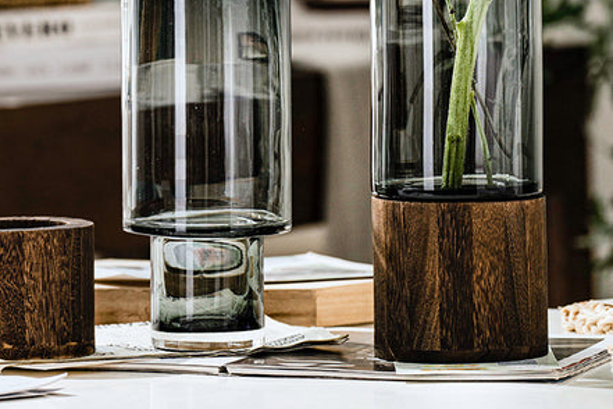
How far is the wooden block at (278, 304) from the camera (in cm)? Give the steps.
Opposite edges: (95, 306), (373, 301)
Real size ~ 18.7 cm
Size in pixels = sqrt((373 - 95)**2 + (306 - 301)**2) = 278 px
Focal length ~ 2960 px
Distance = focal length * real size / size in pixels = 2960 * 18.7 / 278 = 199.1 cm
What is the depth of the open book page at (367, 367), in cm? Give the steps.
Opposite edges: (236, 360), (609, 360)
Real size ~ 22.6 cm
Size in pixels = 609 - 236 = 373 px
Distance = focal length * real size / size in pixels = 2960 * 22.6 / 373 = 179.3 cm
